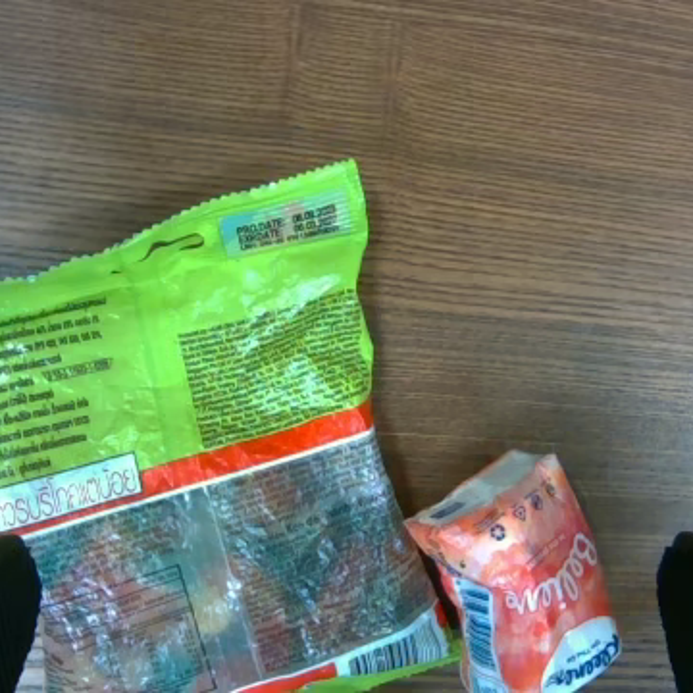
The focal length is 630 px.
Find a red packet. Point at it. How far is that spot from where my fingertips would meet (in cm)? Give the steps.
Where the fingertips would meet: pixel (345, 569), depth ~ 9.5 cm
Red packet: pixel (507, 538), depth ~ 18.5 cm
Ahead = object depth - fingertip depth = 18.5 - 9.5 = 9.0 cm
Right of the fingertips ~ 4.7 cm
Down from the fingertips ~ 2.2 cm
Straight-line distance = sqrt(ahead**2 + right**2 + down**2) = sqrt(9.0**2 + 4.7**2 + 2.2**2) = 10.4 cm
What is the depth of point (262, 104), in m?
0.22
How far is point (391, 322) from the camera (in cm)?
22.5
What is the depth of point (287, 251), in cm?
18.0
